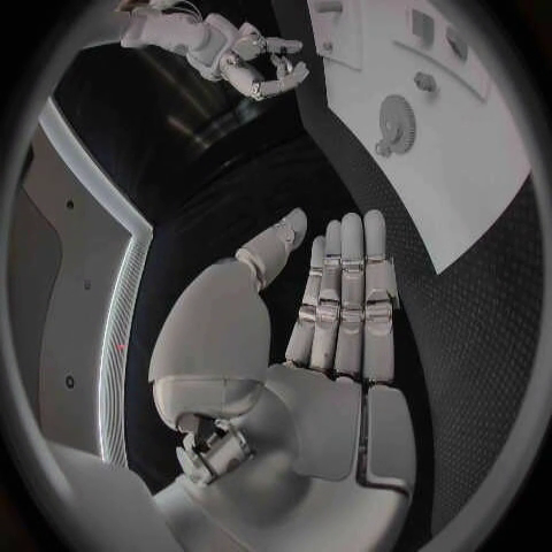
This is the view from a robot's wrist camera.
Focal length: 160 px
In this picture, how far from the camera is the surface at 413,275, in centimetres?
Approx. 19.9 centimetres.
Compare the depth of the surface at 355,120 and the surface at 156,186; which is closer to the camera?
The surface at 355,120.
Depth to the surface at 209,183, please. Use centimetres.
Approx. 133.6 centimetres.
